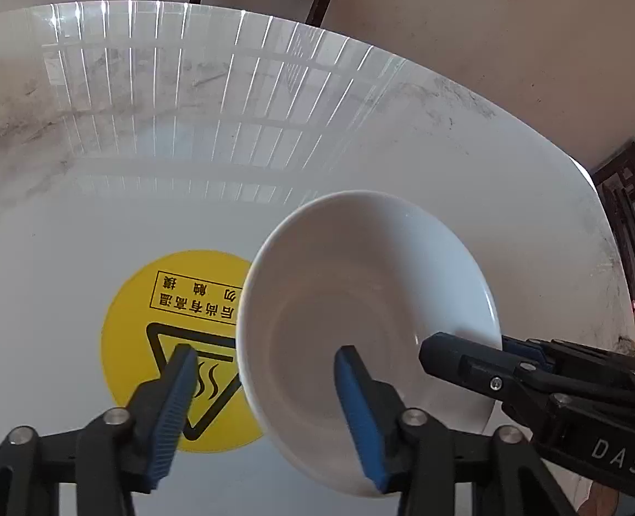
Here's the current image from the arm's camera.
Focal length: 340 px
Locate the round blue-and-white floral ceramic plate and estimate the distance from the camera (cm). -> Not in frame.
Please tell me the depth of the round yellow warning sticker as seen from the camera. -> 14.4 cm.
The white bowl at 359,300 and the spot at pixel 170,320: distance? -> 9.1 cm.
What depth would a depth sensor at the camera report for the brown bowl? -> No brown bowl visible.
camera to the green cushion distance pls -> Not found.
